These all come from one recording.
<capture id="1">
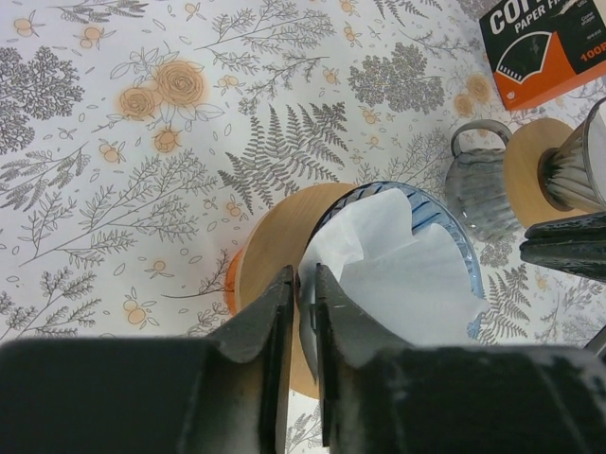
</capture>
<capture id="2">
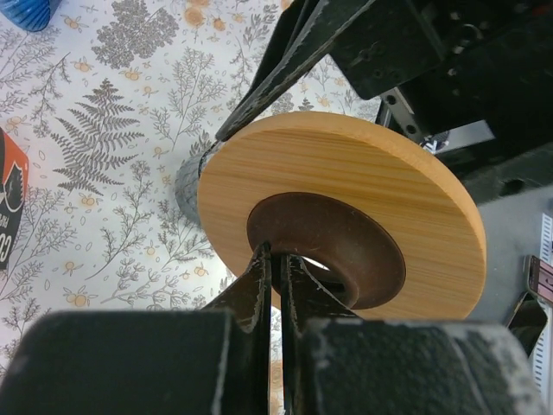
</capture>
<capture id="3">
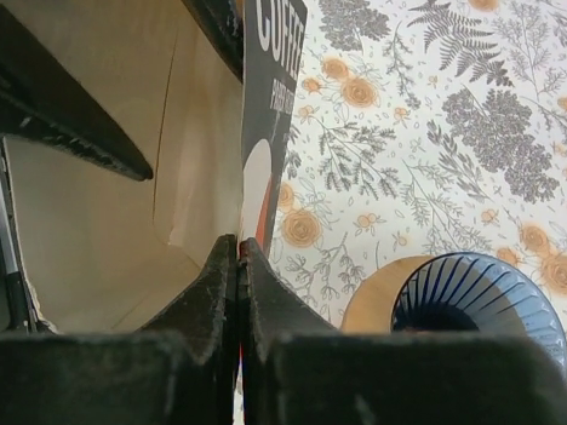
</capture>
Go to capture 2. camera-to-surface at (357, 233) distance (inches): 5.0
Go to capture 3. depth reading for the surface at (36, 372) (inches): 1.2
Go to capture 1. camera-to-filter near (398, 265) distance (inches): 6.9
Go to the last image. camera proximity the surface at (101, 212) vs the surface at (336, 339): surface at (336, 339)
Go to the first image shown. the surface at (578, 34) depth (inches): 15.3
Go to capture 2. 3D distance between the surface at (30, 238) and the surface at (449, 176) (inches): 17.2
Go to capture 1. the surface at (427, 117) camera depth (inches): 17.1
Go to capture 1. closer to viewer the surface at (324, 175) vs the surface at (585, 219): surface at (585, 219)
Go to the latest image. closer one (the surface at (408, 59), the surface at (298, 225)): surface at (298, 225)
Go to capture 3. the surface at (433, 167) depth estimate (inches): 20.6
